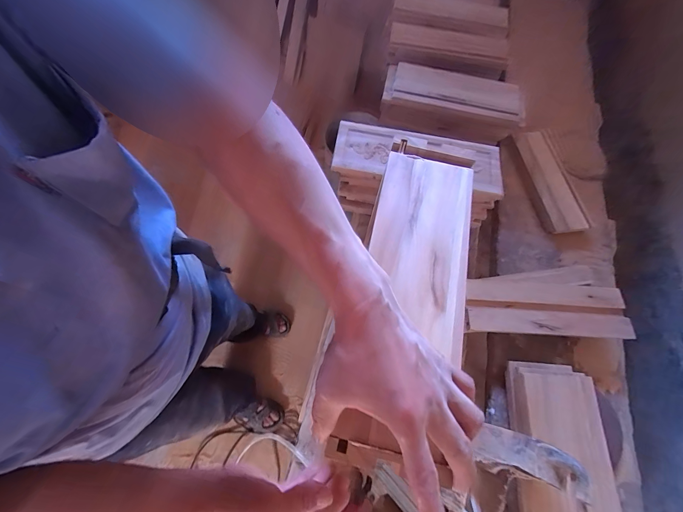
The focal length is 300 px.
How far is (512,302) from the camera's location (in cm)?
65.5

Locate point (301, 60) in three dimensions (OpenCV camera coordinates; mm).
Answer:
(-301, -1466, 2222)

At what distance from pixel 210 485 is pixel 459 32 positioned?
127.4 centimetres

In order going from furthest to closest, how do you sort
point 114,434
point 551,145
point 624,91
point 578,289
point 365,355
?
point 624,91
point 551,145
point 578,289
point 114,434
point 365,355

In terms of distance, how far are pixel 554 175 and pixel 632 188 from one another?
0.37 m

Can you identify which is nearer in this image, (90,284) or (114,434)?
(90,284)

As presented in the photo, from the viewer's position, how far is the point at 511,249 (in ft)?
2.55

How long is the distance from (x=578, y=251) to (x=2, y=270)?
1.03 metres

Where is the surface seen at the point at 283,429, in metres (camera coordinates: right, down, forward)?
(-0.231, 0.697, 1.186)

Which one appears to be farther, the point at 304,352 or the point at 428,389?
the point at 304,352

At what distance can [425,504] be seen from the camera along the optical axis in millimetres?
205

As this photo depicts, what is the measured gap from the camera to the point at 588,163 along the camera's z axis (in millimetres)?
912

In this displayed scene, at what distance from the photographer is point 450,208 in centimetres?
35.9

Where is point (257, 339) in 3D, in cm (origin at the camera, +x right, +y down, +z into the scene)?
(-37.6, 37.8, 133.1)

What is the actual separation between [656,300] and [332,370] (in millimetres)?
994

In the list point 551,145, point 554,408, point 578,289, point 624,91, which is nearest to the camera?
point 554,408

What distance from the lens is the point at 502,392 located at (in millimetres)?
644

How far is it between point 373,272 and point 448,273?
116 millimetres

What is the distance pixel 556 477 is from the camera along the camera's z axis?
433 millimetres

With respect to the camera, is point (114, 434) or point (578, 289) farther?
point (578, 289)

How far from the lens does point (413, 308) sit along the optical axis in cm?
30.9

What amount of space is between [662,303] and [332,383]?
987 millimetres

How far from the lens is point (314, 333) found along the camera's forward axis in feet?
4.41
